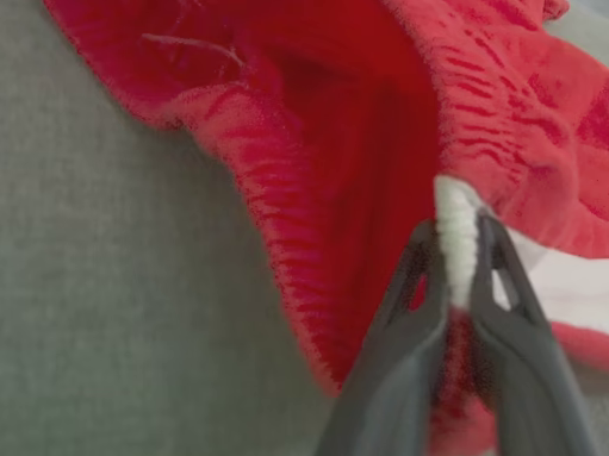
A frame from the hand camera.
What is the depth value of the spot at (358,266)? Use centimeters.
14.3
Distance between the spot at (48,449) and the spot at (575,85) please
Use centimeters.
22.6
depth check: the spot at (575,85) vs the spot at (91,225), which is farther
spot at (575,85)
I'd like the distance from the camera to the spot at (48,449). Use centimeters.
11.2
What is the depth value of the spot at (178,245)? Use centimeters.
13.9
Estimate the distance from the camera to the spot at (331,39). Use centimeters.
14.9
